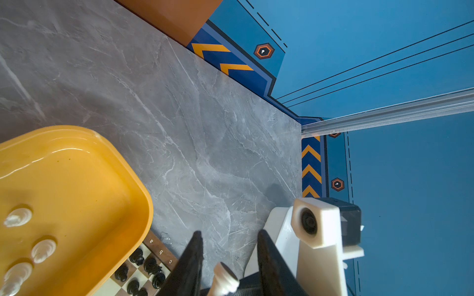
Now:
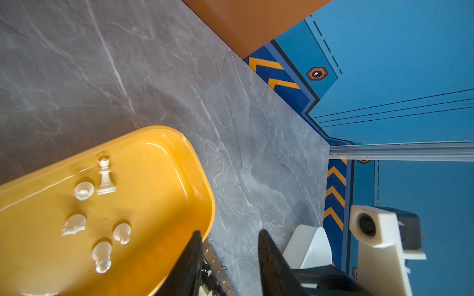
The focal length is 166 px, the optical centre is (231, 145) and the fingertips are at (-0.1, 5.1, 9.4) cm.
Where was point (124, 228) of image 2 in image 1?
[45, 244]
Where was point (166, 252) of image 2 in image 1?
[103, 262]
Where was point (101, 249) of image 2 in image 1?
[14, 272]
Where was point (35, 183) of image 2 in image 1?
out of view
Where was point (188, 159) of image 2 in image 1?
[114, 160]
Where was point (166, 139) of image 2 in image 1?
[86, 141]
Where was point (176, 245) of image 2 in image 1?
[115, 253]
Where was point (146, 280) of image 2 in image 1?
[76, 294]
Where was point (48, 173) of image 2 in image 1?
out of view
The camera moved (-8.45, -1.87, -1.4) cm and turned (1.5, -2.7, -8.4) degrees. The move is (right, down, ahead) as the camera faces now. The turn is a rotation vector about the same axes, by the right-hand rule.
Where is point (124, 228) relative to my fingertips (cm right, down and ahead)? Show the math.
In image 1: (45, 244)
Lens distortion: small
Without the rotation = (45, 244) rotated by (-1.5, 2.7, 8.4) degrees = (47, 218)
Parallax in x = 47 - 124 = -77 px
Pixels from centre = 47 - 231 = -184 px
Depth = (focal length * move right - pixels from centre * move ahead) / parallax = (166 * (-8.45) - (-184) * (-1.4)) / (-77) = (-1402.7 - 257.6) / (-77) = -1660.3 / (-77) = 21.6 cm
Right of the camera ~ -13.9 cm
Down from the camera ~ 10.1 cm
Offset = (right, down, depth) - fingertips = (-13.9, 10.1, 21.6) - (-0.1, 5.1, 9.4) = (-13.8, 5.0, 12.2) cm
Between the fingers? no
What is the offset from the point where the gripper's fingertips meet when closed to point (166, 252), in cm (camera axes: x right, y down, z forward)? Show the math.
In image 1: (103, 262)
Lens distortion: small
Without the rotation = (103, 262) rotated by (-1.5, 2.7, 8.4) degrees = (98, 245)
Parallax in x = 98 - 166 = -68 px
Pixels from centre = 98 - 231 = -133 px
Depth = (focal length * move right - pixels from centre * move ahead) / parallax = (166 * (-8.45) - (-133) * (-1.4)) / (-68) = (-1402.7 - 186.2) / (-68) = -1588.9 / (-68) = 23.4 cm
Right of the camera ~ -9.1 cm
Down from the camera ~ 14.1 cm
Offset = (right, down, depth) - fingertips = (-9.1, 14.1, 23.4) - (-0.1, 5.1, 9.4) = (-9.0, 9.0, 14.0) cm
Between the fingers? no
